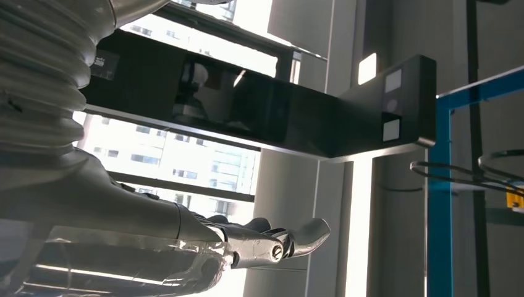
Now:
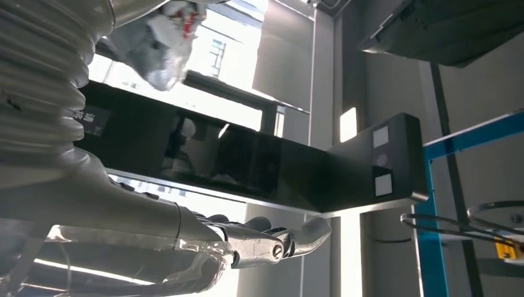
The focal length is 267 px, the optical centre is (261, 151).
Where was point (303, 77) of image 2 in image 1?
[322, 19]
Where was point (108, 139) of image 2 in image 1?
[122, 84]
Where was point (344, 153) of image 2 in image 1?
[355, 99]
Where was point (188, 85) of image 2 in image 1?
[200, 30]
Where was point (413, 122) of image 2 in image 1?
[429, 64]
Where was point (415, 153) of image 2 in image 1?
[426, 96]
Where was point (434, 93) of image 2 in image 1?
[466, 35]
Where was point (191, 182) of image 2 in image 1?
[205, 127]
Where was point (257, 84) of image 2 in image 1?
[273, 28]
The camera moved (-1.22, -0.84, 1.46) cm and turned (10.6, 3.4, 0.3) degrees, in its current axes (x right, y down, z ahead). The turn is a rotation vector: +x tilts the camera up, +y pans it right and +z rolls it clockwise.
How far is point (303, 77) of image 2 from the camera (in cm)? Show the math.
Match in image 1: (322, 19)
Lens distortion: small
With the camera's turn undone = (322, 19) rotated by (-10.6, -3.4, -0.3) degrees = (301, 77)
Shift in x = 301 − 303 = -2 px, too small to triangulate
Depth ≈ 370.4 cm
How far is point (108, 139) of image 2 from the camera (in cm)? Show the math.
Match in image 1: (122, 84)
Lens distortion: small
With the camera's turn undone = (122, 84) rotated by (-10.6, -3.4, -0.3) degrees = (105, 134)
Shift in y = 134 − 139 = -5 px, too small to triangulate
Depth ≈ 42.7 cm
